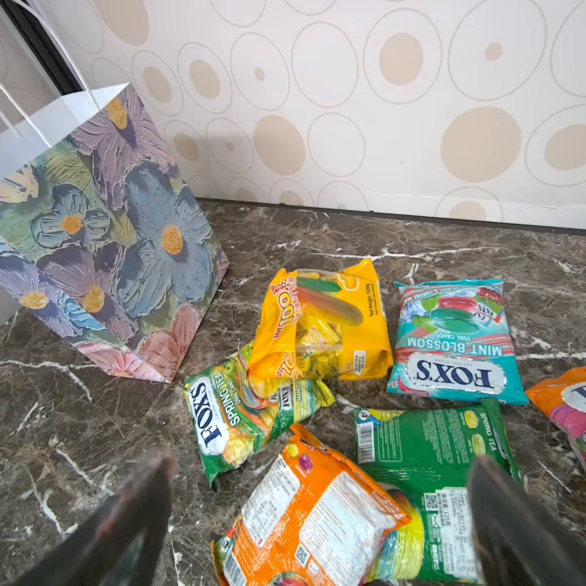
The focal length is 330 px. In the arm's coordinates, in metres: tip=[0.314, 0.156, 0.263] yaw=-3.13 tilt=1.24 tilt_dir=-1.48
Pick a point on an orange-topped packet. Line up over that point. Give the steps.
Orange-topped packet: pixel (321, 336)
Spot straight below the gripper: (374, 568)
Error right in the picture: about -0.031 m
Error up in the picture: about 0.176 m
Picture right, in the arm's axes = (cos(yaw), sin(yaw)) = (cos(-3.13), sin(-3.13)) = (-1.000, -0.012)
Picture up, in the arm's axes = (-sin(yaw), cos(yaw)) = (0.012, -1.000)
Move = error right * picture right + error up * picture up = -0.031 * (-1.000, -0.012) + 0.176 * (0.012, -1.000) = (0.033, -0.176) m
New position = tip + move = (0.314, 0.156) + (0.033, -0.176) = (0.347, -0.020) m
Distance to move = sqrt(0.033^2 + (-0.176)^2) = 0.179 m
Lined up already (within 0.02 m)? 0.179 >= 0.02, so no
